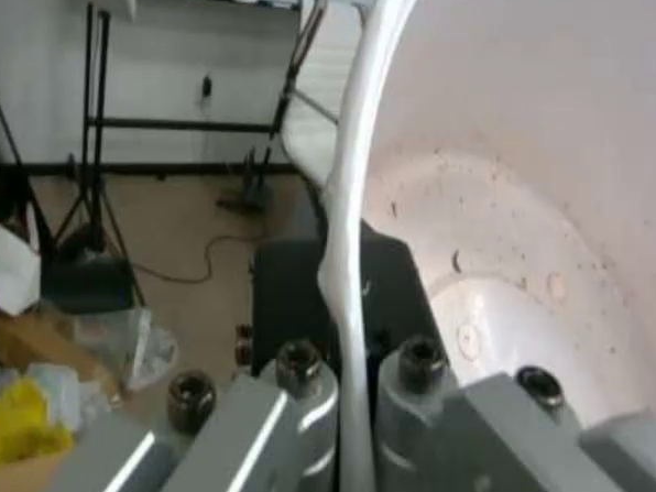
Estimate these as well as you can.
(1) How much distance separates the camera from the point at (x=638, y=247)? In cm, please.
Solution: about 24 cm
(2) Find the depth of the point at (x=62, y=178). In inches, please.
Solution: about 105 in
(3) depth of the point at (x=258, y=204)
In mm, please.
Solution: about 3196 mm
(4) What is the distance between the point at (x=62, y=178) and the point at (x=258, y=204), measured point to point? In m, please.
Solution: about 1.10 m
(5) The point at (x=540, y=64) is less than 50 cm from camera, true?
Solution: yes
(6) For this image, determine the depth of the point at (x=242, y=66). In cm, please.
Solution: about 307 cm
